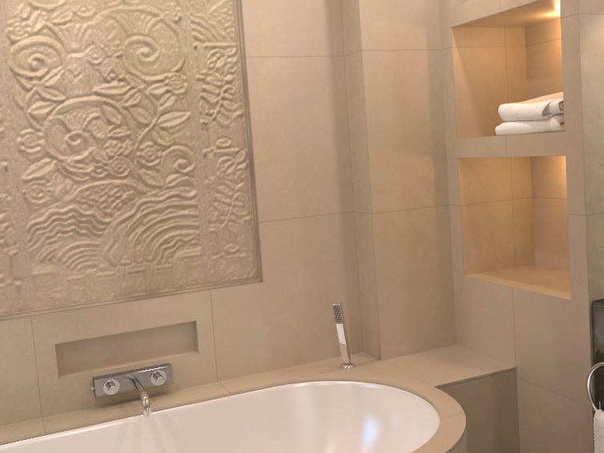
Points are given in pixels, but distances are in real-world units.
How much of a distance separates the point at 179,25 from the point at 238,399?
1406 mm

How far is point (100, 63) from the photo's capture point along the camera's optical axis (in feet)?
8.42

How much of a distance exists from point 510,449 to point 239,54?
1.83 metres

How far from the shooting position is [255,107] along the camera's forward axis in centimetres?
278

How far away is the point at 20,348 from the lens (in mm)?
2511

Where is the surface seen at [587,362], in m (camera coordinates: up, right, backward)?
(-0.45, 0.94, -2.36)

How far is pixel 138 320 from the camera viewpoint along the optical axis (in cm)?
266

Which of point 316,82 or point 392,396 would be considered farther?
point 316,82

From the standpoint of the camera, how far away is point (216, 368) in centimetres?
279

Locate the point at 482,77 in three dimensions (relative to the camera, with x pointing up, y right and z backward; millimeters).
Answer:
(611, 742, -2914)

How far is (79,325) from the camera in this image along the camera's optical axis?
2582 mm

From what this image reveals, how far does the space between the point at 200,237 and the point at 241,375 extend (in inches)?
22.3

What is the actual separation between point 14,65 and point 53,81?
0.14m

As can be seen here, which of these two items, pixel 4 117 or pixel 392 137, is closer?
pixel 4 117

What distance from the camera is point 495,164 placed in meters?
2.97

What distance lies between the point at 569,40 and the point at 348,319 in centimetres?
140

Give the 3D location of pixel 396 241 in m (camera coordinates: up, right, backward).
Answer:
(-0.06, 0.39, -2.90)

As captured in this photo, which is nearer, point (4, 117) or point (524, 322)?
point (4, 117)

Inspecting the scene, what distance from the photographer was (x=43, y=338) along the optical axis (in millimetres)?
2536

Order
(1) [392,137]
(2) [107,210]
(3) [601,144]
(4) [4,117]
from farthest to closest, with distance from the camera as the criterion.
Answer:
(1) [392,137] → (2) [107,210] → (4) [4,117] → (3) [601,144]

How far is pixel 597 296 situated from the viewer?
7.66 ft

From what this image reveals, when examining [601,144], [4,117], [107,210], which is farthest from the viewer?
[107,210]

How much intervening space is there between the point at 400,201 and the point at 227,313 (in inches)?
32.4
